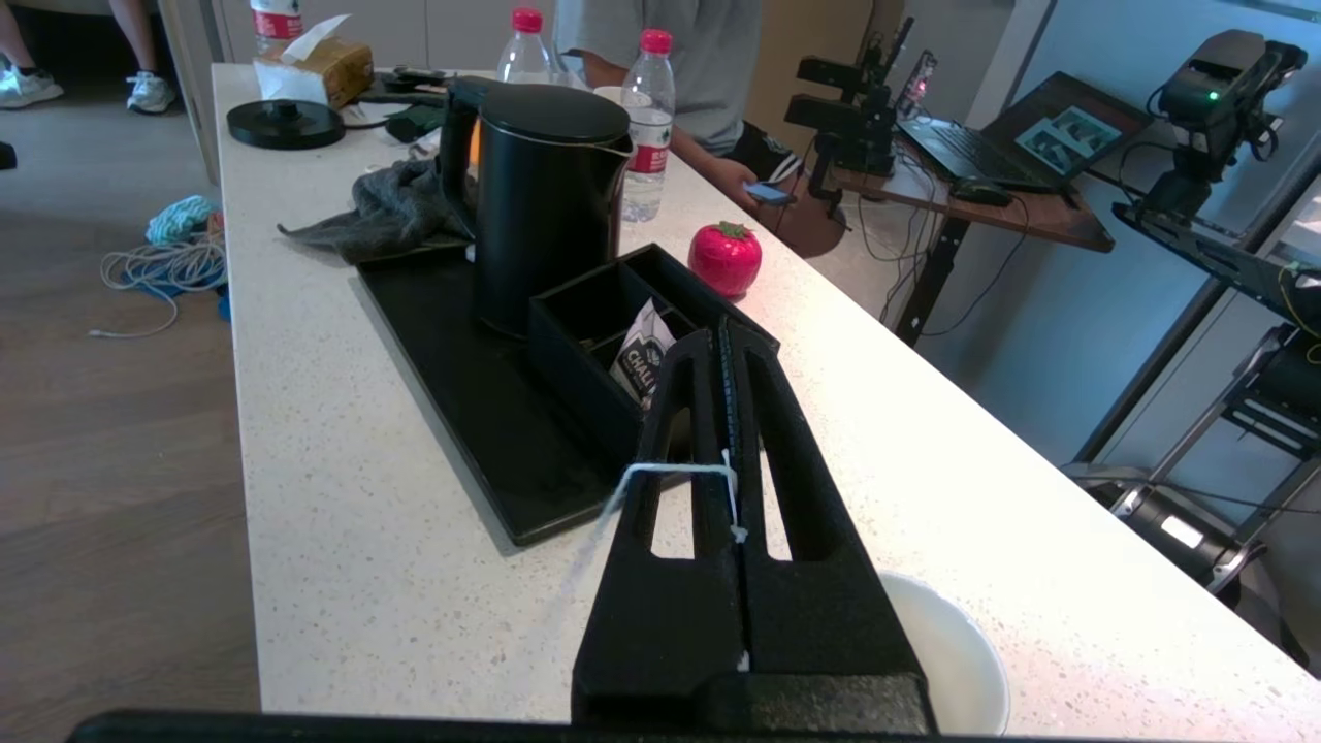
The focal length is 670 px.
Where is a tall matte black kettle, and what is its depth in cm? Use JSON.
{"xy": [546, 207], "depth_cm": 52.4}
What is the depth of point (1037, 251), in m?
1.613
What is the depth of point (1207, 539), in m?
1.033
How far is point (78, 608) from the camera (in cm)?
120.0
